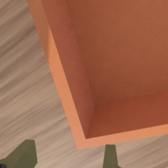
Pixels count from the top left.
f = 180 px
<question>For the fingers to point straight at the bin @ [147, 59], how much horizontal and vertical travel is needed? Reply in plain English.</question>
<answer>In the plane normal to the approach direction, the tool must move to align with the bin @ [147, 59] by 5.6 centimetres right and 5.0 centimetres up.</answer>
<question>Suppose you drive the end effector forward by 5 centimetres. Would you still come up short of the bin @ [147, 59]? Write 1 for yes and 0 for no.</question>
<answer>1</answer>
